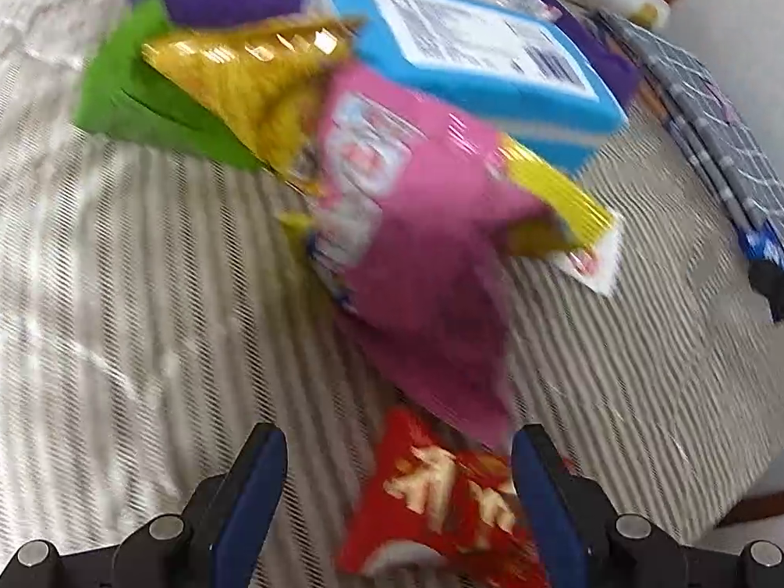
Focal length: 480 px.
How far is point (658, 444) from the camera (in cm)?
20.3
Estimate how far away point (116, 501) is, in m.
0.12
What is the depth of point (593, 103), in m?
0.21
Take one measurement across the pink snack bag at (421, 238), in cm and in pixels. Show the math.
Real span ≈ 9.6 cm
Edge pixels: (397, 385), (445, 102)
Span in pixels = √((445 − 397)² + (385 − 102)²) = 287 px
